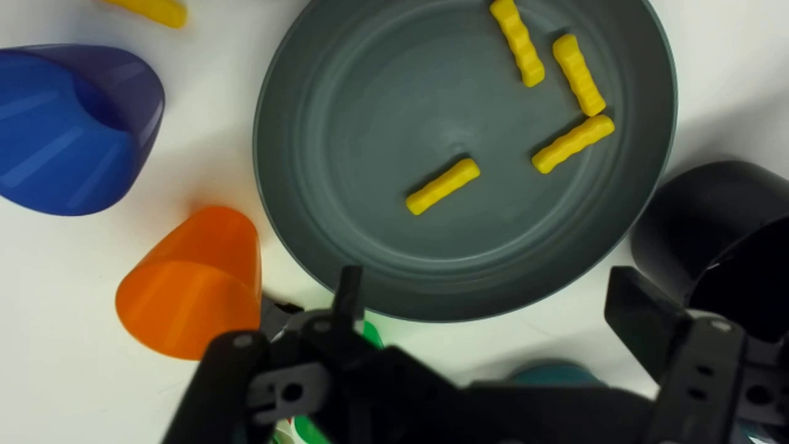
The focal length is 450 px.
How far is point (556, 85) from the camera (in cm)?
28.5
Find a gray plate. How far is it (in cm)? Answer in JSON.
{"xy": [396, 96], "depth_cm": 28.2}
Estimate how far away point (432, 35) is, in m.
0.265
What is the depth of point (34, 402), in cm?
40.4
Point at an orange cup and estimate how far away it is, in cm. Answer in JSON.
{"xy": [187, 307], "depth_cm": 26.6}
